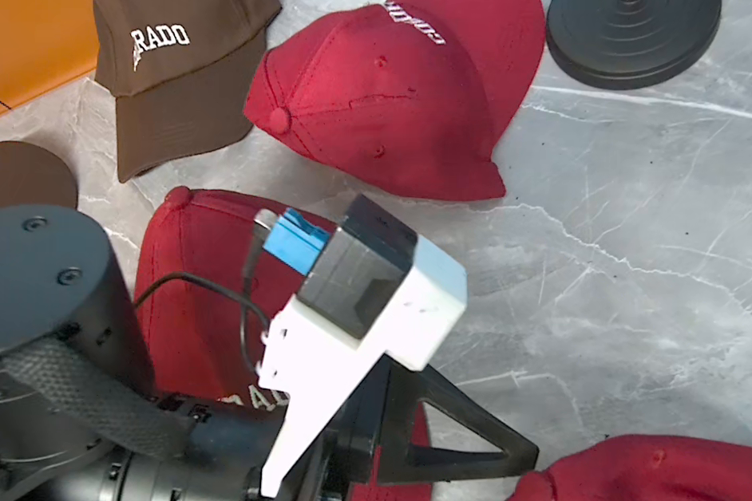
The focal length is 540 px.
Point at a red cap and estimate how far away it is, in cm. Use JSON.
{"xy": [394, 89], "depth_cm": 32.2}
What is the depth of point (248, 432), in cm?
19.1
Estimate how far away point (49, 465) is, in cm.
16.5
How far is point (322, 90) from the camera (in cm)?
32.5
